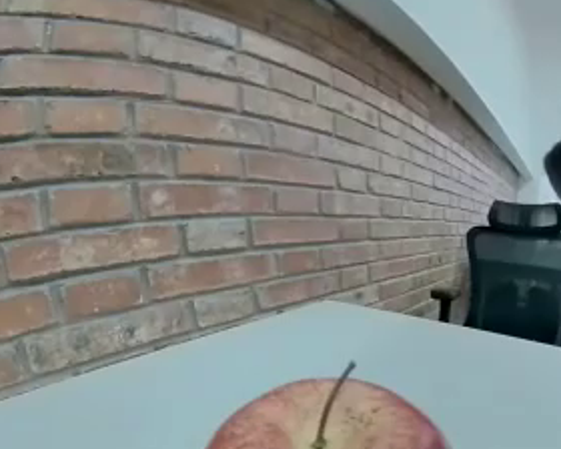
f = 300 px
Operator: Estimate the distance that separates the surface at x=267, y=143 and the surface at x=329, y=145. Use cm.
Robot: 16.7cm.
Operator: Compared to the surface at x=515, y=323, how much farther from the lens is the surface at x=465, y=173 in cm?
Robot: 39.5cm.
Operator: Measure the surface at x=551, y=415 to the surface at x=451, y=173, straight line. Use cm.
Robot: 118.9cm.
Operator: Judging by depth only, is the surface at x=551, y=415 nearer to the viewer than the surface at x=471, y=299? Write 1 for yes and 0 for no.
Robot: 1
Operator: Depth-wise, the surface at x=451, y=173 or the surface at x=329, y=145: which comes first?
Robot: The surface at x=329, y=145.
Operator: what depth is the surface at x=267, y=143 at
Use cm.
Robot: 56.7cm.
Operator: Estimate the true distance between the surface at x=471, y=299 and the surface at x=515, y=323. Use cm.
Robot: 20.9cm.
